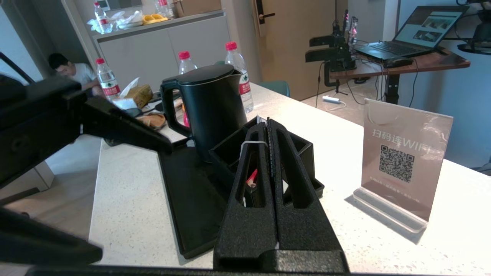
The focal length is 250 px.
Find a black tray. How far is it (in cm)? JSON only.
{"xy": [196, 197], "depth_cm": 45.5}
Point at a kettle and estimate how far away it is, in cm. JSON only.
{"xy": [207, 85], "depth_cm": 46.4}
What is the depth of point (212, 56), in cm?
214.6
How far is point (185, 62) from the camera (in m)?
0.722
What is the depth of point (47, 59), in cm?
294.8
